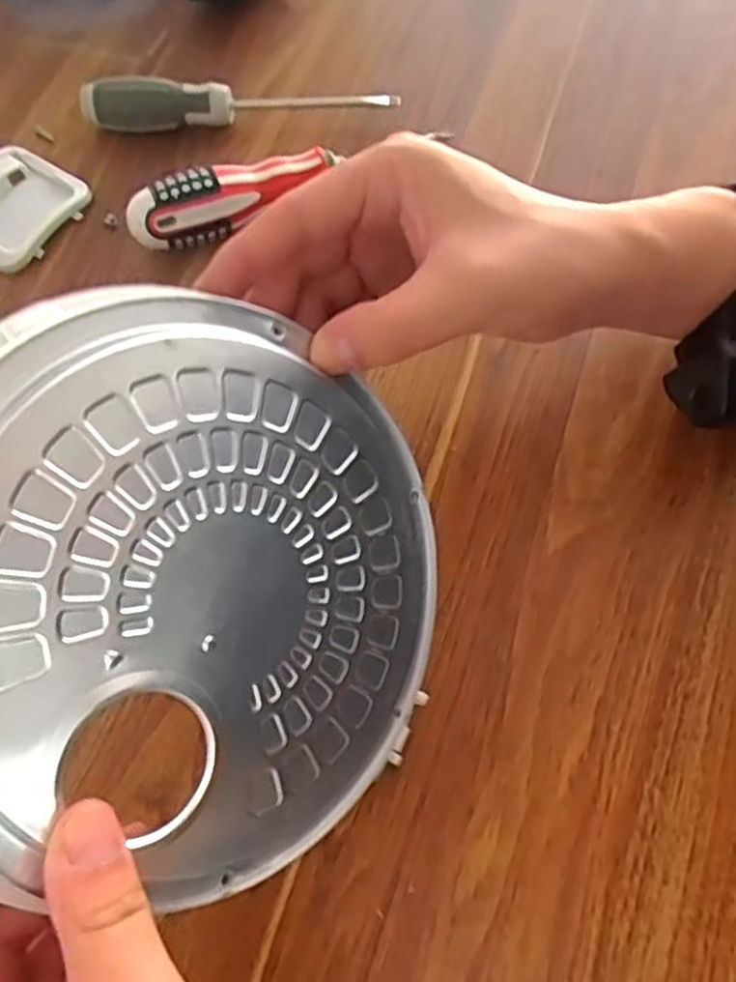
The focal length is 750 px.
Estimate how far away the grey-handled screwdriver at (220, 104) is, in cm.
45.3
